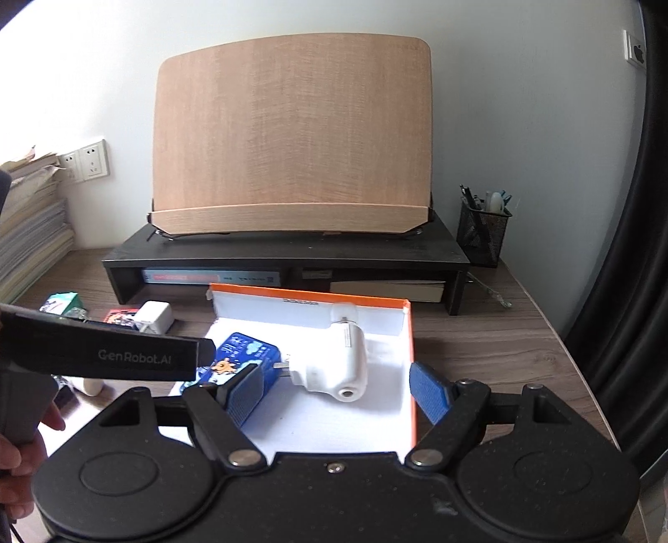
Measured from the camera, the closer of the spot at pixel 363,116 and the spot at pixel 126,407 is the spot at pixel 126,407.
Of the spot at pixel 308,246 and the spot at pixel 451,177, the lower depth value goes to the spot at pixel 308,246.
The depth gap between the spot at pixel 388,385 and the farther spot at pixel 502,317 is 0.088 m.
